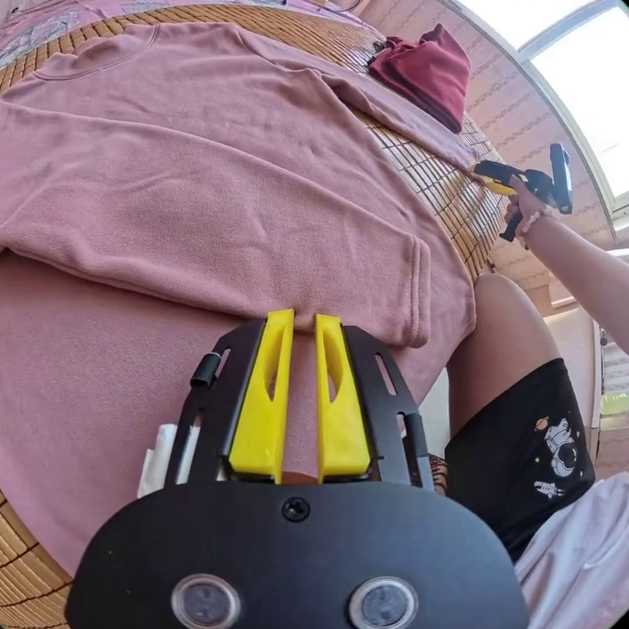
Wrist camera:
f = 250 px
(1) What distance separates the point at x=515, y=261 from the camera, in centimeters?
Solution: 128.0 centimeters
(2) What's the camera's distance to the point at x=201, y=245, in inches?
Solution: 5.9 inches
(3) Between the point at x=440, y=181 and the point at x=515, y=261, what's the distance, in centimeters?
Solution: 141.7 centimeters
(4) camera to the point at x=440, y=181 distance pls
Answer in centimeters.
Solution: 35.8 centimeters
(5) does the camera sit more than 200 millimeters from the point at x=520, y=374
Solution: yes
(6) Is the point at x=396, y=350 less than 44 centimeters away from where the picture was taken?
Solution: yes
